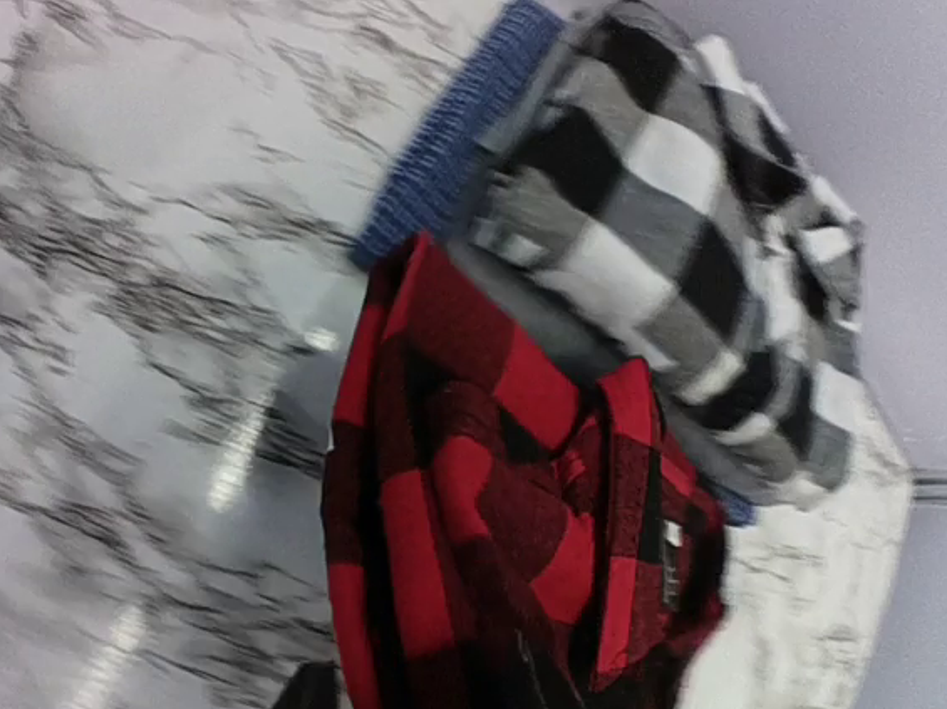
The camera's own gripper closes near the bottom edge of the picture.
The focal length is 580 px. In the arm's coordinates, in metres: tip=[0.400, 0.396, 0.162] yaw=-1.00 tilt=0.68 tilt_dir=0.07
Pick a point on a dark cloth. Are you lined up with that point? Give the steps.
Dark cloth: pixel (505, 503)
Spot straight below the gripper: (413, 687)
Offset right in the image ≈ 0.032 m
Offset up in the image ≈ 0.031 m
Image right, in the arm's axes = (cos(yaw), sin(yaw)) = (cos(-1.00), sin(-1.00)) = (0.540, -0.841)
Image up, in the arm's axes = (-sin(yaw), cos(yaw)) = (0.841, 0.540)
Move = offset right × image right + offset up × image up = 0.032 × (0.540, -0.841) + 0.031 × (0.841, 0.540) = (0.043, -0.010) m
New position = tip + move = (0.400, 0.396) + (0.043, -0.010) = (0.443, 0.386) m
Length of the move = √(0.043² + (-0.010)²) = 0.044 m
Lined up (within 0.02 m)? 0.044 ≥ 0.02, so no
